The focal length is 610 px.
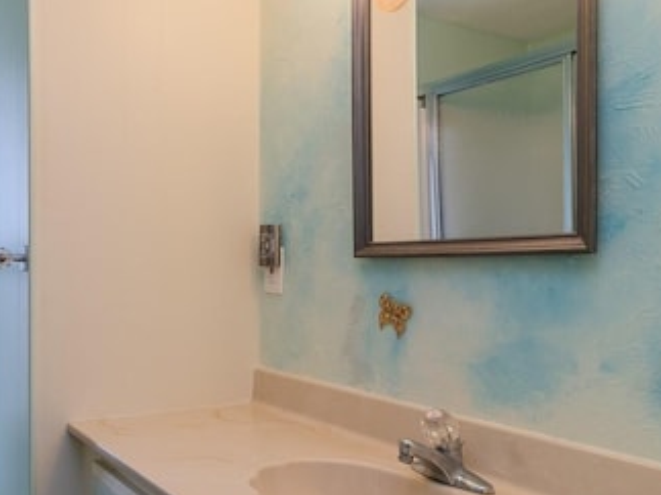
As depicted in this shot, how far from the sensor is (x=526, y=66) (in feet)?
3.84

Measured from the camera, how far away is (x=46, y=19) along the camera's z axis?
4.50 ft

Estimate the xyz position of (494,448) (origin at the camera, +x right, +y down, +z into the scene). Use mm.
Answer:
(276, 358, 1157)

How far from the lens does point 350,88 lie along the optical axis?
1466 mm

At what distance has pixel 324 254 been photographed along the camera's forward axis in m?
1.53

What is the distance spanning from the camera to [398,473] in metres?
1.17

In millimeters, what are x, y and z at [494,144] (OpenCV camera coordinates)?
(289, -190, 1240)

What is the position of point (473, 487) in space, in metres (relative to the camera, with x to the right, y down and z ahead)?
(0.23, 0.41, 1.11)

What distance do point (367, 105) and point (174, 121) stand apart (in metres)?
0.51

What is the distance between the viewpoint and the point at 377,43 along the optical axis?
142 cm

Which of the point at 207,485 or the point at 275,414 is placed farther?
the point at 275,414

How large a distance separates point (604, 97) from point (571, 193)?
0.49 ft

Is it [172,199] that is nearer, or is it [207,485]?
[207,485]

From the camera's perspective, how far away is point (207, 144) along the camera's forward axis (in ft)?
5.37

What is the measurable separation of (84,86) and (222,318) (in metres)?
0.70

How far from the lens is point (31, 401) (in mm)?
1320

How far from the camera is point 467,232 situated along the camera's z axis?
1.24m

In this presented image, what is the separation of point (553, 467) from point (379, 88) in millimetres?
821

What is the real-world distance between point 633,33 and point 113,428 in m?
1.23

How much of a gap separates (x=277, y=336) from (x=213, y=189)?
435mm
